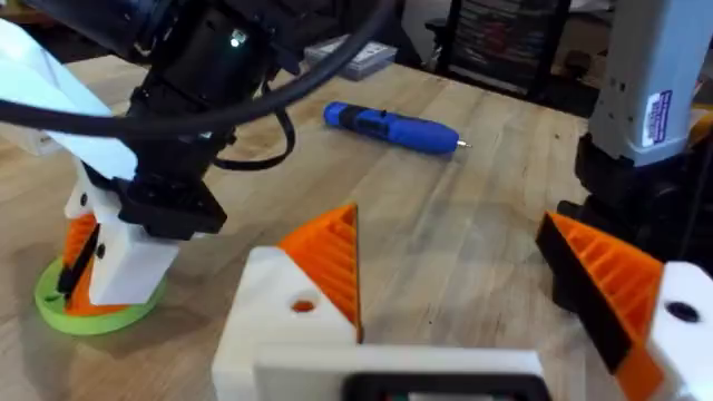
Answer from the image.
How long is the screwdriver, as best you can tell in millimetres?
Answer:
233 mm, roughly.
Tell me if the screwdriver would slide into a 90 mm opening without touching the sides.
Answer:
Yes
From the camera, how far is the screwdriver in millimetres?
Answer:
Somewhere near 589 mm.
